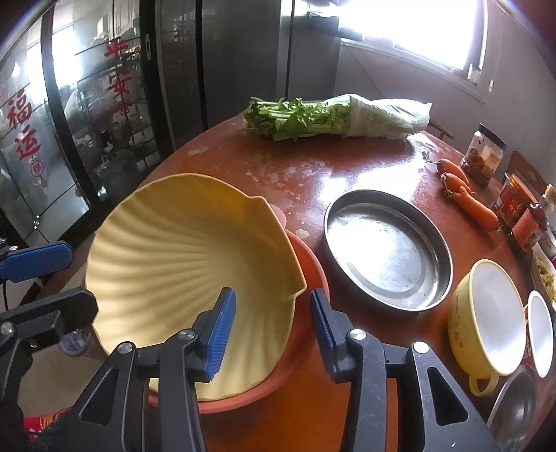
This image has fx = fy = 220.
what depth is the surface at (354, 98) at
roughly 11.1 in
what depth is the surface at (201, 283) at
roughly 5.5 in
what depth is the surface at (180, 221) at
roughly 6.1 in
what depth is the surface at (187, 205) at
roughly 6.1 in
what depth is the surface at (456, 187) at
roughly 10.2 in
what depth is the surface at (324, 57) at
roughly 34.1 in
